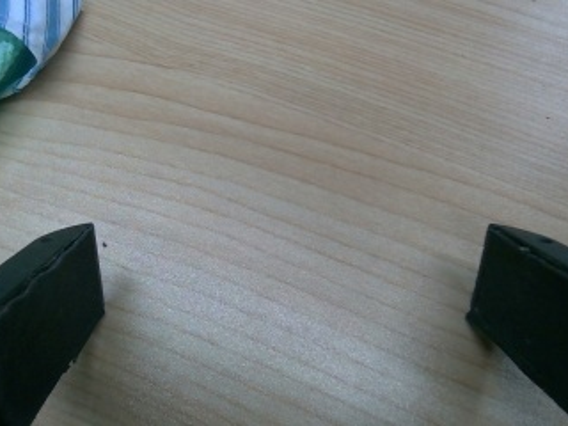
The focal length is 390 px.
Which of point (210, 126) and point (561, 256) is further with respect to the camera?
point (210, 126)

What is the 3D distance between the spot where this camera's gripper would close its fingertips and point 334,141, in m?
0.033

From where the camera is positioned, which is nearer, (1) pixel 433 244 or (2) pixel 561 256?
(2) pixel 561 256

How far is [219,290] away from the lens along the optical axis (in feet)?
0.315

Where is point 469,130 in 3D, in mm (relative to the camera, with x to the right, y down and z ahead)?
(58, -26, 125)

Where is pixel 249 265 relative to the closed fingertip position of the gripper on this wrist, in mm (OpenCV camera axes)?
(-9, 7, -13)

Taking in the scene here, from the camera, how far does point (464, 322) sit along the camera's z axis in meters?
0.097

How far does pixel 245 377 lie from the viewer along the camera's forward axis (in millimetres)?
88

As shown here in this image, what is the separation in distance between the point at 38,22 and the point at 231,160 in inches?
3.11

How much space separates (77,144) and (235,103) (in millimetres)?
51

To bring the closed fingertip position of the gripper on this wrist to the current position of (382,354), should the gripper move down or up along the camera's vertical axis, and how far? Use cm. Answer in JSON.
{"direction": "down", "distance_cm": 2.7}

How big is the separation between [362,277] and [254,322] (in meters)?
0.030

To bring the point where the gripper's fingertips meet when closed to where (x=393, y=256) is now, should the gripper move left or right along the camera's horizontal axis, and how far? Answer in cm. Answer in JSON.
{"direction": "right", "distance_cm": 2.9}

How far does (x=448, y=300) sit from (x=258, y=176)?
0.195ft

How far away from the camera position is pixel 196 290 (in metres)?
0.096

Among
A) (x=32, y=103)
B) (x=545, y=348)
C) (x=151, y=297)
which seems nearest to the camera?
(x=545, y=348)

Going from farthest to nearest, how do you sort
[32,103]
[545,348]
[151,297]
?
[32,103] → [151,297] → [545,348]

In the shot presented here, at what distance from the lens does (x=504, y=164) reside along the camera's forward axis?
0.120 meters

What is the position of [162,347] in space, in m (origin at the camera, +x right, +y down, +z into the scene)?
(-0.029, 0.032, 0.089)

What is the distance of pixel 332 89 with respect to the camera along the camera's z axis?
0.129m

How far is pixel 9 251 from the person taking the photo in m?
0.096

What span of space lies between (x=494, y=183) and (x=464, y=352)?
0.166ft

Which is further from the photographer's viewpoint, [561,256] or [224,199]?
[224,199]

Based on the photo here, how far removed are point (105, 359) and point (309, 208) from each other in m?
0.064

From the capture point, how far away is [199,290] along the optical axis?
0.096 metres

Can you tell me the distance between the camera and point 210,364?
8.8 cm

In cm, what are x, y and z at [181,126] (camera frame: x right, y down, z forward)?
(-3.2, -2.7, 11.8)
